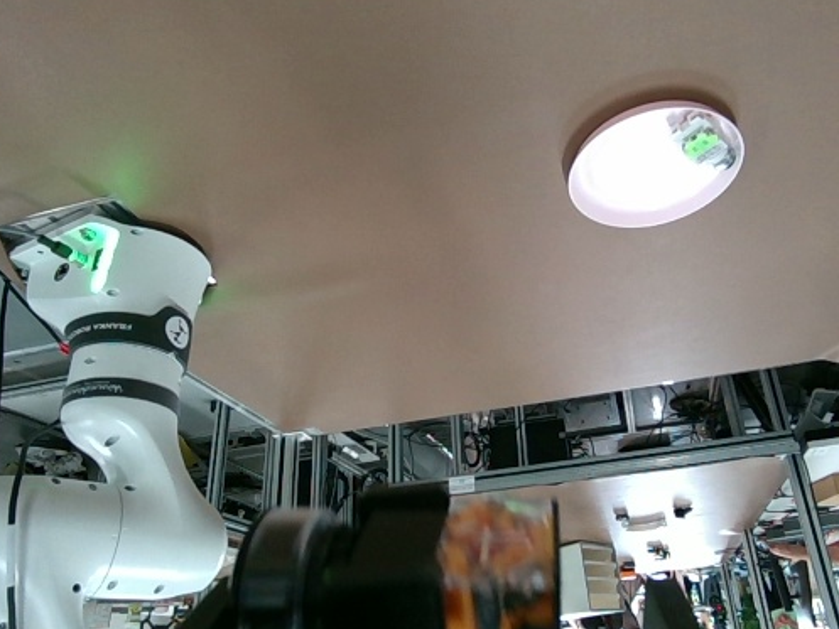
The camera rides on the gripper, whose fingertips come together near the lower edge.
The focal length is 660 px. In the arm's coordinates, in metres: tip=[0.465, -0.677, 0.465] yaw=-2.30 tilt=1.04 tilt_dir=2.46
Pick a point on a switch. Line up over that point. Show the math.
Switch: pixel (495, 604)
Where the gripper would land: (452, 613)
Offset right in the image ≈ 0.011 m
Offset up in the image ≈ 0.023 m
Image right, in the arm's axes = (cos(yaw), sin(yaw)) = (cos(-2.30), sin(-2.30)) = (-0.666, -0.746)
Image up, in the arm's axes = (-sin(yaw), cos(yaw)) = (0.746, -0.666)
Move = offset right × image right + offset up × image up = 0.011 × (-0.666, -0.746) + 0.023 × (0.746, -0.666) = (0.010, -0.024) m
Goal = tip + move = (0.465, -0.677) + (0.010, -0.024) = (0.475, -0.701) m
Length of the move = √(0.010² + (-0.024)²) = 0.026 m
Lined up to begin with (within 0.02 m)? 0.026 ≥ 0.02, so no
